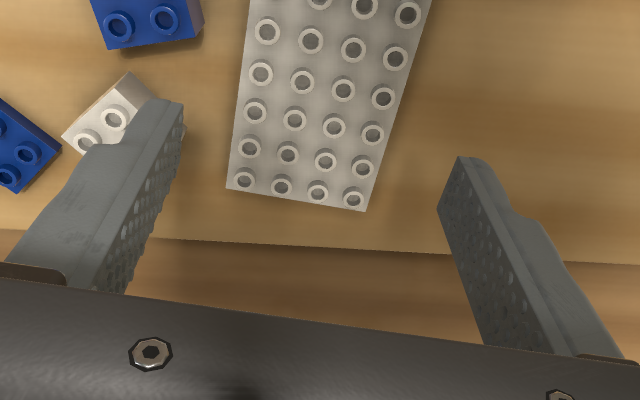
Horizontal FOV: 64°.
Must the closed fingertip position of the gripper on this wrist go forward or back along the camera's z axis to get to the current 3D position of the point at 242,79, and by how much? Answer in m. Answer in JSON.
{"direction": "forward", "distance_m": 0.048}

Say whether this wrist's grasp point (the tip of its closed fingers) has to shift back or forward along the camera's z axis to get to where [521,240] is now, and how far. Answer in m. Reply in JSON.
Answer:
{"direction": "back", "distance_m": 0.034}

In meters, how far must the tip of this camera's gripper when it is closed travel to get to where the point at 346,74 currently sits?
0.06

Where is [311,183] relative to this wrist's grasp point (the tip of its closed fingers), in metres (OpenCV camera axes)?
(-0.003, 0.005, 0.072)

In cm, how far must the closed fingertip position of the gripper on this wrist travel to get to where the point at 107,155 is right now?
6.1

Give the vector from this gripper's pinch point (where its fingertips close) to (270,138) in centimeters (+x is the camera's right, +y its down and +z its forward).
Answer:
(-2.0, -1.3, 6.2)

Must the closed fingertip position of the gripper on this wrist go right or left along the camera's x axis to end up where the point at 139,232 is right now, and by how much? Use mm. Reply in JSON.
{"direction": "left", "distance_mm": 39}

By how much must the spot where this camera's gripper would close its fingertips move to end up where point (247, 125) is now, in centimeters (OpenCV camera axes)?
(-2.9, -1.8, 5.8)

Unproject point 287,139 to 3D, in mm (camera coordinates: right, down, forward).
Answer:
(-13, -25, 214)

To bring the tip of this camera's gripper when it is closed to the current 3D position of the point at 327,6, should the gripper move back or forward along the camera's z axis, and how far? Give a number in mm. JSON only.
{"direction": "forward", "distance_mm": 29}

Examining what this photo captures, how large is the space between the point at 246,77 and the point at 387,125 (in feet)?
0.20

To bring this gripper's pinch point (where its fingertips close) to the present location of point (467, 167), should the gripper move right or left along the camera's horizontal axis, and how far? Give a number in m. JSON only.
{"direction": "right", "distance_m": 0.042}

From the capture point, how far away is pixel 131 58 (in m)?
0.20

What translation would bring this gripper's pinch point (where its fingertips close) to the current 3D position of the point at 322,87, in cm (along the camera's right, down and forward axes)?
(0.1, -3.2, 5.0)

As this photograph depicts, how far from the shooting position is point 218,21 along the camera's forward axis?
19.4 cm

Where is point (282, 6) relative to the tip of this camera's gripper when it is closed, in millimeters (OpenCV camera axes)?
(-13, -57, 33)

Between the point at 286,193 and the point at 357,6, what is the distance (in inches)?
3.22

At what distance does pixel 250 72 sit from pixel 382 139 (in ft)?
0.19

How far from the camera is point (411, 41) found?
0.19 m

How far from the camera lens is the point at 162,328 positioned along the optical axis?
0.06m
